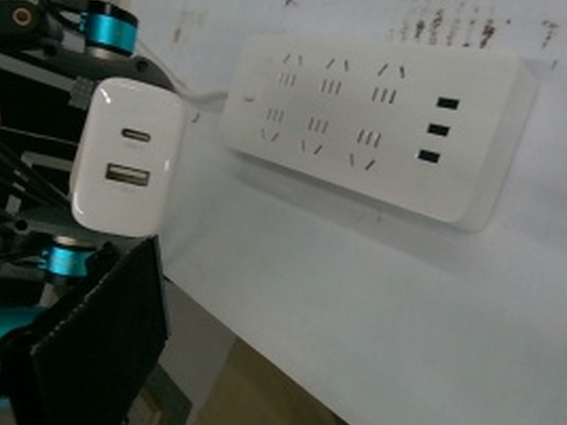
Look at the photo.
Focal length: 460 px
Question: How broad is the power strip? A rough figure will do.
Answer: Around 3 inches

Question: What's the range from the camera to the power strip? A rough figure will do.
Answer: Around 10 inches

